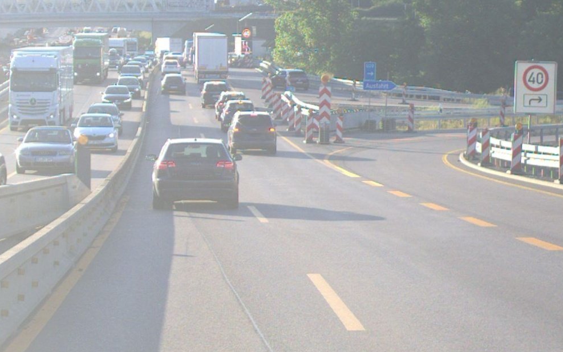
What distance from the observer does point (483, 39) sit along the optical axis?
59.8m

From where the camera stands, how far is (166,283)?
21.2 m

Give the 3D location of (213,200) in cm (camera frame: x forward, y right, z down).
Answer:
(3814, -134, 48)

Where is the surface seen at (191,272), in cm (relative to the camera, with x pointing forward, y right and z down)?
(2291, -106, 112)

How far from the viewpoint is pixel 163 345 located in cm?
1503

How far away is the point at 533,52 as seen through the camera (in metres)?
59.7

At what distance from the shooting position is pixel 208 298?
19346 millimetres

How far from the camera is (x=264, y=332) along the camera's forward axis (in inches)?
631

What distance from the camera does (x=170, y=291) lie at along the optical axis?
20.2 metres

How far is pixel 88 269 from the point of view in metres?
22.8

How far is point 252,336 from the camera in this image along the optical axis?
15698 millimetres
